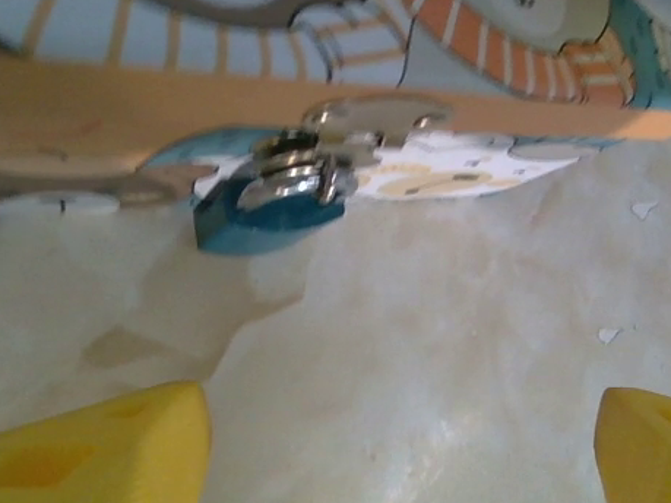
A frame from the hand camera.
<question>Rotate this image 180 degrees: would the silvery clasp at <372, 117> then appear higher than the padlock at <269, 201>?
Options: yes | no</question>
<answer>no</answer>
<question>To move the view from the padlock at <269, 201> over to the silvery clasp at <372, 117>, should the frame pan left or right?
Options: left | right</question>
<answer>right</answer>
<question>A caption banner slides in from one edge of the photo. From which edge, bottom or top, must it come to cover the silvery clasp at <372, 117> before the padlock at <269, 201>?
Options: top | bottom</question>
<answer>top</answer>
